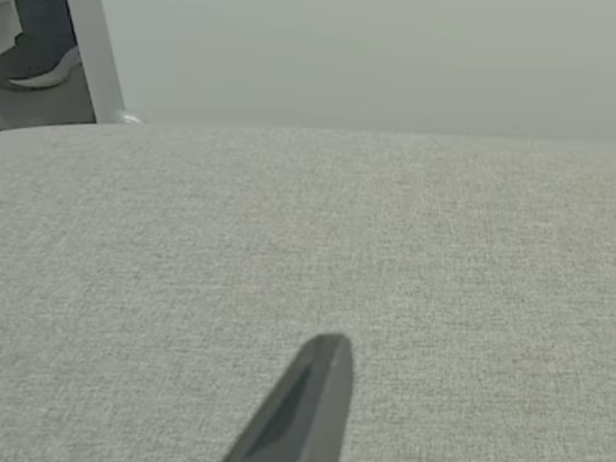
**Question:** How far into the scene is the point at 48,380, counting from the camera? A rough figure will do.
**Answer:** 29 cm

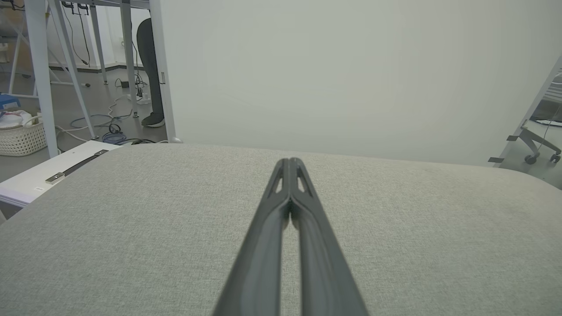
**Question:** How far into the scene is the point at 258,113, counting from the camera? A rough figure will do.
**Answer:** 68 cm

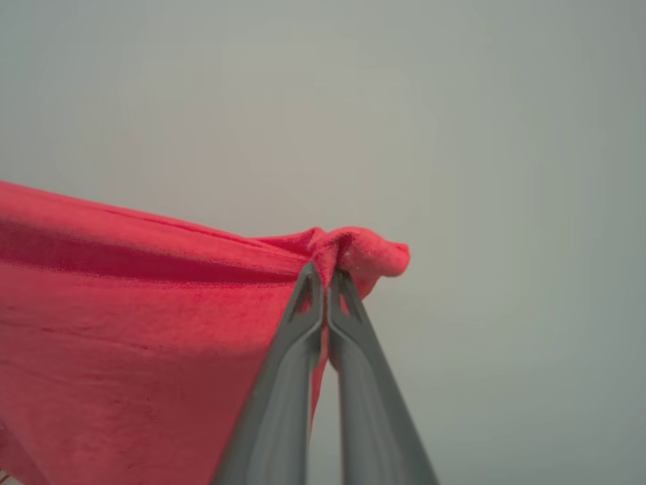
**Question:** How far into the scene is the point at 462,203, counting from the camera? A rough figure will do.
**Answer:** 28 cm

